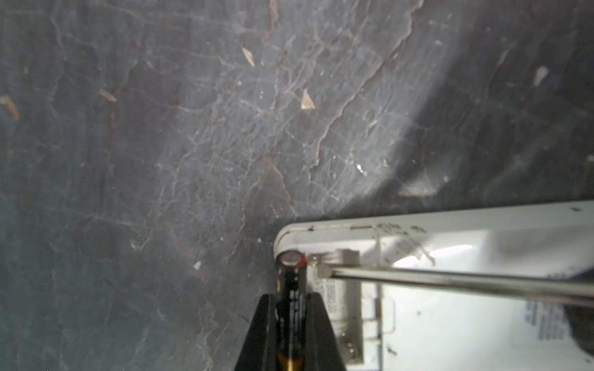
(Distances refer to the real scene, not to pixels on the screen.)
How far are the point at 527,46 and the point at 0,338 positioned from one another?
24.8 centimetres

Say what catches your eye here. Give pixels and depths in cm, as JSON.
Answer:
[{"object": "battery", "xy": [291, 300], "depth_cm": 7.7}, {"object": "remote", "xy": [465, 330], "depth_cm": 8.8}]

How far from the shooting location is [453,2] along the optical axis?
0.074 metres

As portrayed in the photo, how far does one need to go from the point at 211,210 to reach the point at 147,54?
0.057m

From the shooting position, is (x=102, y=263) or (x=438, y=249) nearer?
(x=438, y=249)

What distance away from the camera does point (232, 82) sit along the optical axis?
0.082 m

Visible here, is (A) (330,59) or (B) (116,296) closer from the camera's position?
(A) (330,59)

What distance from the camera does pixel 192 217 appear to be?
3.83 inches

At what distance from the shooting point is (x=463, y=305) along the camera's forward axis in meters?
0.085

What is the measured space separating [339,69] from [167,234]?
3.55 inches

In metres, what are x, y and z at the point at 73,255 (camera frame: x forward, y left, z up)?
(0.104, 0.097, -0.028)

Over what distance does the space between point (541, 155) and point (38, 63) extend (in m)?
0.181

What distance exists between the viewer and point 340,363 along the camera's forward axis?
2.57 inches

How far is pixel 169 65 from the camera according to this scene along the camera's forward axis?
81mm

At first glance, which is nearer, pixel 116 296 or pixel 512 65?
pixel 512 65

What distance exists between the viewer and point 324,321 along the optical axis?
0.261 feet

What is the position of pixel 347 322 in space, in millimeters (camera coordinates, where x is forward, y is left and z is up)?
(92, -18, -46)

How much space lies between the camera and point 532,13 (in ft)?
0.245
